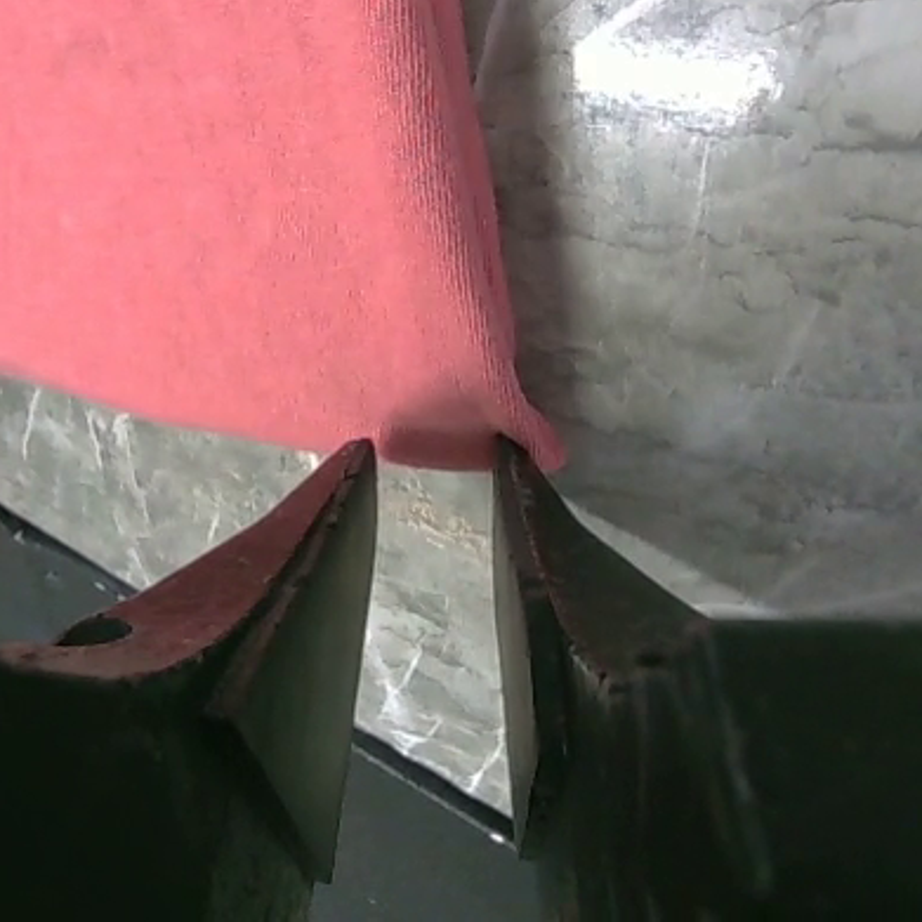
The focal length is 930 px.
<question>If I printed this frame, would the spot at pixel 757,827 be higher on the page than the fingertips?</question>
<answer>No.</answer>
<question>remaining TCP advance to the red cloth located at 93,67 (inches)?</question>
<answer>2.0 inches.</answer>
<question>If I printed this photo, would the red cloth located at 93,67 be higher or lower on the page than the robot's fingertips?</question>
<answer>Higher.</answer>
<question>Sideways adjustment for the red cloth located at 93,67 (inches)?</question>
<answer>Left: 2.2 inches.</answer>
